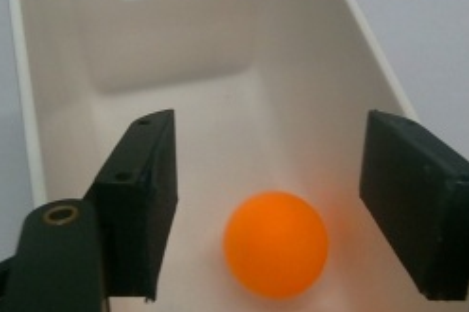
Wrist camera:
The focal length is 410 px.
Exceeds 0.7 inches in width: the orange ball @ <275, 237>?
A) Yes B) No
A
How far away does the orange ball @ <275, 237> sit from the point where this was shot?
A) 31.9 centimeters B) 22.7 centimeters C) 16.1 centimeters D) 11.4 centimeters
C
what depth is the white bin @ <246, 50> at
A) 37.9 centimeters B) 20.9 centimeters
B
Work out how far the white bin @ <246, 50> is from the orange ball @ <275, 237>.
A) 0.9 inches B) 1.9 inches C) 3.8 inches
C
